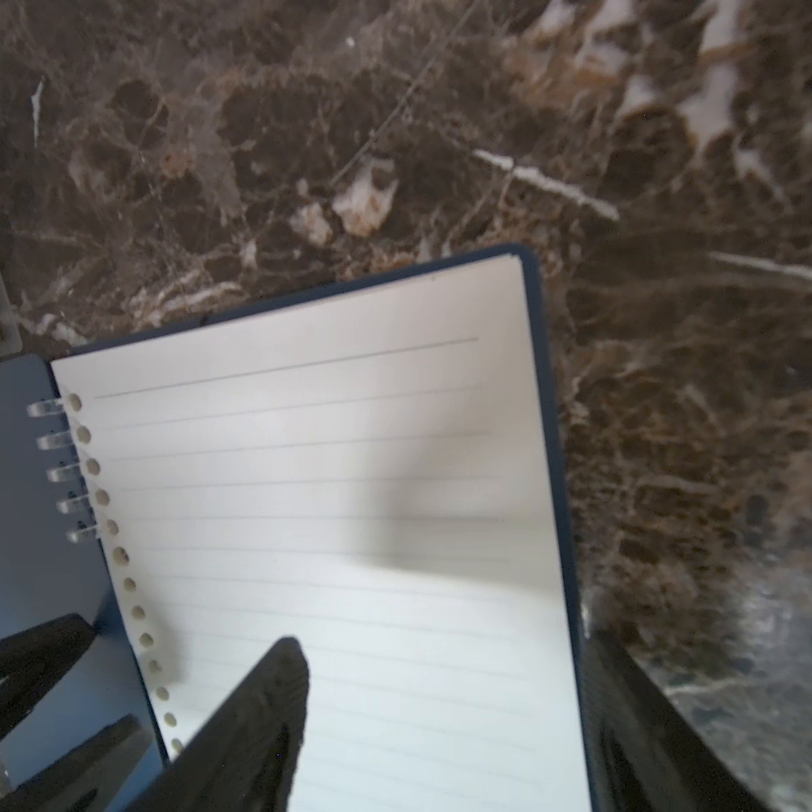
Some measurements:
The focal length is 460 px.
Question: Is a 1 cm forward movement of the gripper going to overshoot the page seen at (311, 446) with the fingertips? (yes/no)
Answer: no

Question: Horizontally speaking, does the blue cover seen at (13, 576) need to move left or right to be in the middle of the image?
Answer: right

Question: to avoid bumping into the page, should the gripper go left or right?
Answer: right

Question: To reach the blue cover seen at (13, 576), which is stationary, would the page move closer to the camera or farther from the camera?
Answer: farther

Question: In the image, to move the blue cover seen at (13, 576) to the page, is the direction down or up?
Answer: up

